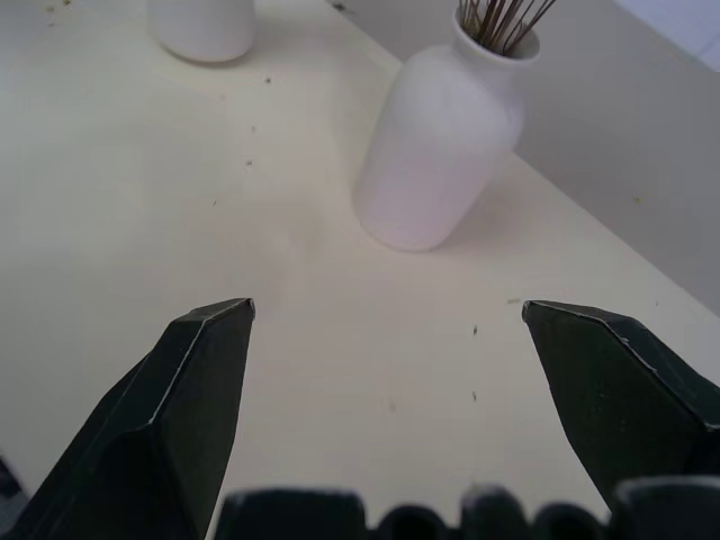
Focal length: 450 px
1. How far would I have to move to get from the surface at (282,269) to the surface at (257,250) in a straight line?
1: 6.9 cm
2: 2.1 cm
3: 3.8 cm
2
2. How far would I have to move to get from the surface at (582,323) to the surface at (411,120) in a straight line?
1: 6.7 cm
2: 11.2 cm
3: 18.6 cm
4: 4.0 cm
3
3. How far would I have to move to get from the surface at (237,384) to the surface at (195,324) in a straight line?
2.1 cm.
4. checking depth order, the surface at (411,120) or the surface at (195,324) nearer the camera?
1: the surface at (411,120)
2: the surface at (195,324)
2
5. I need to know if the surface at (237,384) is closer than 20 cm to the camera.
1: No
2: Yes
2
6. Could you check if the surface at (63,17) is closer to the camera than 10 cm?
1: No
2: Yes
1
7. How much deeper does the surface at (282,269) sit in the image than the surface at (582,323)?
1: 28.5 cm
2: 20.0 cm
2
